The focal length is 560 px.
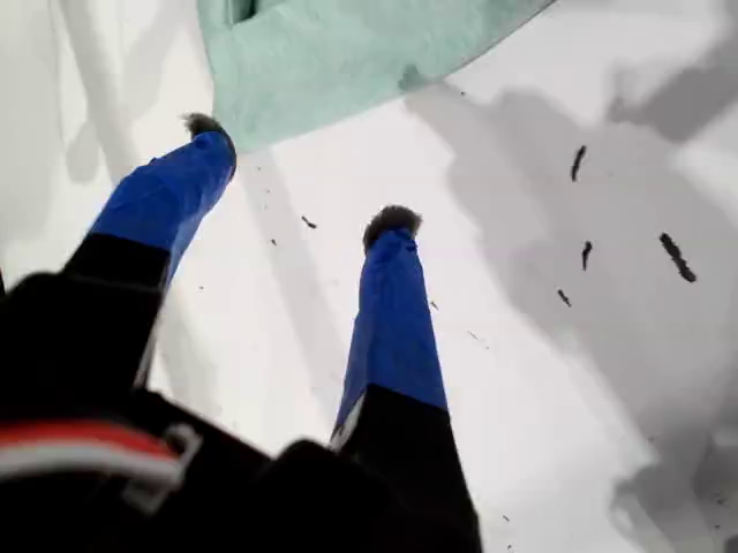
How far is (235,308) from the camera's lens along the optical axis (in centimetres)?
36.0

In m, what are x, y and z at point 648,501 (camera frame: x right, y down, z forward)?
(0.106, 0.085, 0.214)

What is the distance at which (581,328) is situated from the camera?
0.21 meters

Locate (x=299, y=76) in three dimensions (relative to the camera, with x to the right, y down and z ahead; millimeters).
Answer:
(-31, -95, 268)

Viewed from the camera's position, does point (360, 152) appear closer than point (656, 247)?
No

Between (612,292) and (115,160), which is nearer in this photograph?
(612,292)

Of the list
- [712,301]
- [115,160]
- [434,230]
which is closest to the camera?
[712,301]

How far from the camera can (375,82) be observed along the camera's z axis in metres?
0.25

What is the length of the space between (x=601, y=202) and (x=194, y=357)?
0.30 m

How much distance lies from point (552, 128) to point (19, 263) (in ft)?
1.91

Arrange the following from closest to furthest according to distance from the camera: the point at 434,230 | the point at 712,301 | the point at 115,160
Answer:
the point at 712,301 → the point at 434,230 → the point at 115,160

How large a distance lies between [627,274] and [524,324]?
1.81 inches

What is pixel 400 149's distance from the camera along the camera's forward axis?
0.25 metres

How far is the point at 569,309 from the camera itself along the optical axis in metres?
0.21

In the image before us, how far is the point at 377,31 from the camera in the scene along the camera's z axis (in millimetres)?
234

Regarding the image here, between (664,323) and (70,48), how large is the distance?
0.43 metres

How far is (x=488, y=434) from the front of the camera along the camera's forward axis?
0.25m

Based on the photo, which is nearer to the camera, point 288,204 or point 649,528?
point 649,528

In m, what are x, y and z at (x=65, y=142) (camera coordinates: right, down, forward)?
(-0.239, -0.107, 0.455)

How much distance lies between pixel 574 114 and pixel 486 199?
46 millimetres

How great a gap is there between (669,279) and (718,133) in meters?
0.05

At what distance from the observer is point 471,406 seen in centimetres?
25.7

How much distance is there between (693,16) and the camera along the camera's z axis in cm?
16.6
